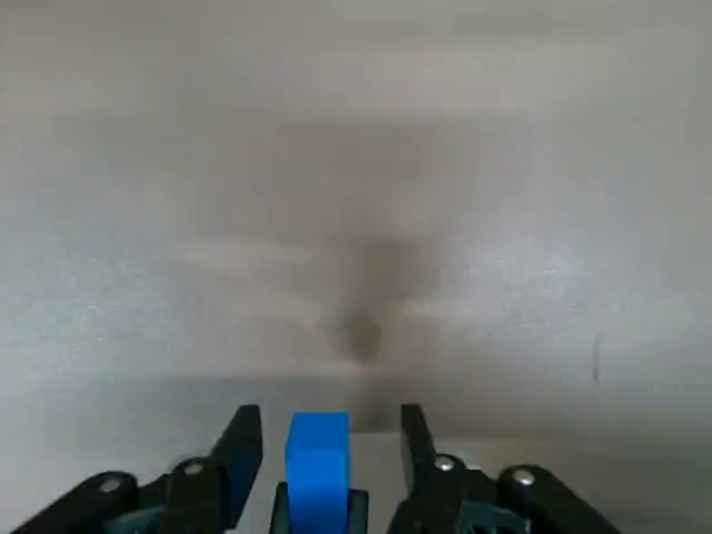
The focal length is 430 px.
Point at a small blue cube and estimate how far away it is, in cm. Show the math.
Location: (317, 442)
Endpoints: (286, 473), (348, 473)
Apparent size = 348 - 286 = 62 px
Actual size ≈ 1.8 cm
Distance from the camera = focal length * actual size / apparent size = 430 * 1.8 / 62 = 12.5 cm
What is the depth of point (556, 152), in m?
0.14
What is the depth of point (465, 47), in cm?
13.4
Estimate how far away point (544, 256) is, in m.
0.16
